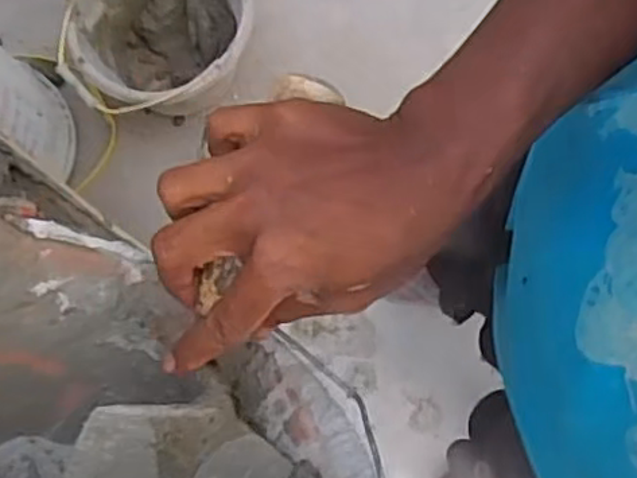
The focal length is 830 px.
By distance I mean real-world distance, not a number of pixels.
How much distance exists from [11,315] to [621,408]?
28.1cm

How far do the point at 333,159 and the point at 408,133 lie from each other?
0.04 m

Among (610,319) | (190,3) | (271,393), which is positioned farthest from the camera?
(190,3)

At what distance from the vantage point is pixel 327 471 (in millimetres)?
369

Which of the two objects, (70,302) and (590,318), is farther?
(70,302)

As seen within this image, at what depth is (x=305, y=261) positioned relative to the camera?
12.64 inches

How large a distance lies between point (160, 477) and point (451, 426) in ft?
3.22

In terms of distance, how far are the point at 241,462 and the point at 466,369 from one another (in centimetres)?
97.1

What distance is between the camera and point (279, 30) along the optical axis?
1.36 m

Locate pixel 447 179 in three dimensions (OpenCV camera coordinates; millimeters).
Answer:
(53, -24, 334)

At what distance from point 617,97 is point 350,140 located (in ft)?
0.36

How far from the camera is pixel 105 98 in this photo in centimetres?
117.0

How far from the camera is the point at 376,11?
1.40 m

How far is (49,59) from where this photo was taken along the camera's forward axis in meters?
1.35

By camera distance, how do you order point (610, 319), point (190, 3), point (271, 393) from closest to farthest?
point (610, 319) → point (271, 393) → point (190, 3)

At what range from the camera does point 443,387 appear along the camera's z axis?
1.28 m

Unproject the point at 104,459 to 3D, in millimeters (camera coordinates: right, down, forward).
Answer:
(-86, 88, 338)

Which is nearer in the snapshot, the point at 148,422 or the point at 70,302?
the point at 148,422

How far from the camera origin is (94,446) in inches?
13.20

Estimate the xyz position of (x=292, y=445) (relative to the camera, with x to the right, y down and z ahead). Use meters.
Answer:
(-0.012, 0.096, 0.390)

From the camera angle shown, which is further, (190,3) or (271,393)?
(190,3)

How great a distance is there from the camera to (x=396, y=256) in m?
0.33

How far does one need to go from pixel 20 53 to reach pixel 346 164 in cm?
117.4
